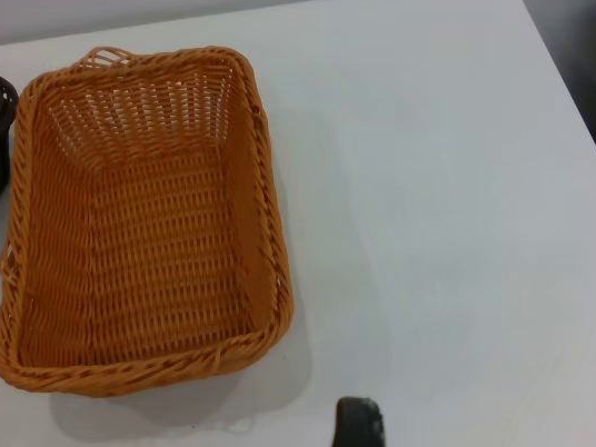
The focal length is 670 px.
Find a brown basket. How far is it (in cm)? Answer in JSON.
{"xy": [143, 265], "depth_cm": 53.3}
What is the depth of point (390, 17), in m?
0.643
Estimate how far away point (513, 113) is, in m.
0.579
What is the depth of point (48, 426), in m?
0.463
